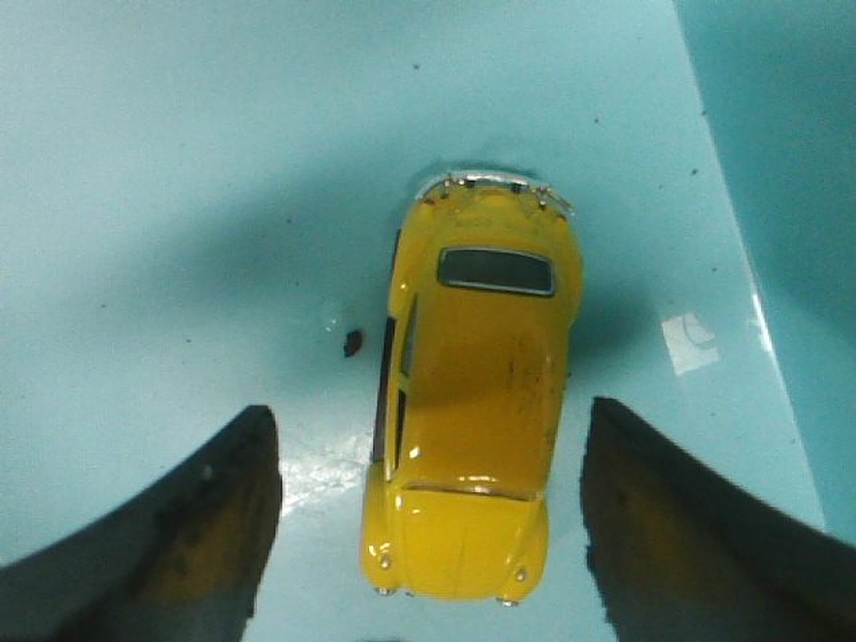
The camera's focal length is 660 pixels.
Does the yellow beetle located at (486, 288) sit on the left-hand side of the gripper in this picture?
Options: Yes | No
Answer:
No
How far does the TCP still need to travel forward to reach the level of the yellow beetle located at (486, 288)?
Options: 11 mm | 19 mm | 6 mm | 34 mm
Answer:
34 mm
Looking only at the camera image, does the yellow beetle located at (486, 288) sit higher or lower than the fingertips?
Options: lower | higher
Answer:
higher
